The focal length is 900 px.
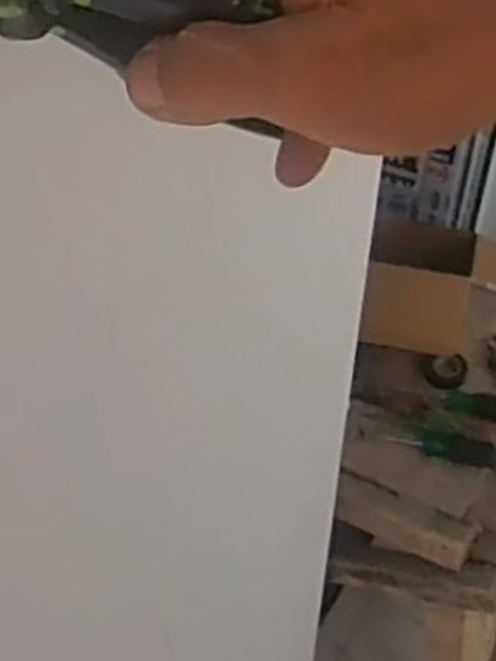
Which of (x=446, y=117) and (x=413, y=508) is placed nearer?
(x=446, y=117)

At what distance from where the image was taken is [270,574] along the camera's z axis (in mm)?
1071

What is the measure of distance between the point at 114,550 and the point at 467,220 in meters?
0.88

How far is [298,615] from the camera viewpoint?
110.8 centimetres

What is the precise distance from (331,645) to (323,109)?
4.951ft

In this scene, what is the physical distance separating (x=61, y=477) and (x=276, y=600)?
0.32 metres

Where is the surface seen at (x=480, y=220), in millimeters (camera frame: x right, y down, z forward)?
(398, -188, 1535)

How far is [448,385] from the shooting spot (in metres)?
1.22

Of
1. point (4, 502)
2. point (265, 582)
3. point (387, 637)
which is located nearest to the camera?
point (4, 502)

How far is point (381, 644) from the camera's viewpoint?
1.61 meters

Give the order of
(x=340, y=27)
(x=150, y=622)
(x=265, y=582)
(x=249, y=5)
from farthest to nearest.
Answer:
(x=265, y=582), (x=150, y=622), (x=249, y=5), (x=340, y=27)

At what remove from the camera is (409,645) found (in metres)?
1.61

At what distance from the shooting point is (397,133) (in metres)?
0.20

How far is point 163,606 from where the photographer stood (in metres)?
0.97

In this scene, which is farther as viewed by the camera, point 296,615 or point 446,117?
point 296,615

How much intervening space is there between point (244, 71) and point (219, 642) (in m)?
0.91

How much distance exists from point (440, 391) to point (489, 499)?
0.528 ft

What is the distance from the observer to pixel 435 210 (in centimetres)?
152.0

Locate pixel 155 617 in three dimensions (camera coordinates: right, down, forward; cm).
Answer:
(-9.9, 30.8, 96.4)

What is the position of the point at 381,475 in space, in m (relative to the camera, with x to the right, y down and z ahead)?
(0.166, 0.180, 1.108)

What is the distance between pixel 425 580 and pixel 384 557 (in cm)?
5.9

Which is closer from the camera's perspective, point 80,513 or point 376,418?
point 80,513

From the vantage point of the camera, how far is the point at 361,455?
1.13m
